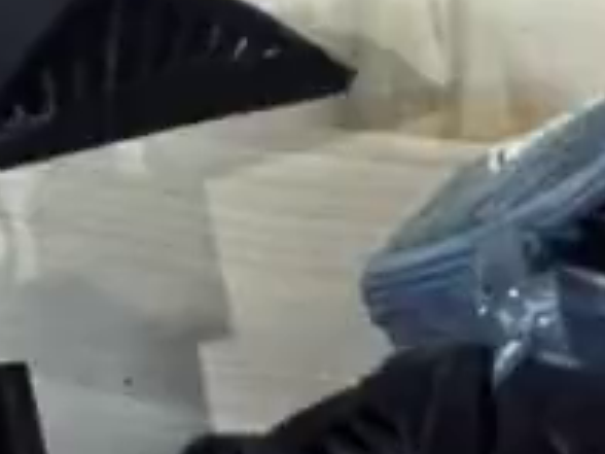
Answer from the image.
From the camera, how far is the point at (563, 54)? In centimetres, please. The camera is 31.3 cm from the point at (563, 54).
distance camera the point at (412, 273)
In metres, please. Estimated at 0.244 m.
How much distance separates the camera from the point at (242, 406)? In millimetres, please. I'd say 350 mm.
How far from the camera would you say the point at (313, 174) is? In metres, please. Estimated at 0.344 m.
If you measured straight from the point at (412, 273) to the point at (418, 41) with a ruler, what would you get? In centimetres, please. Roughly 11.0 cm.
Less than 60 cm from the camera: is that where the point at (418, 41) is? Yep
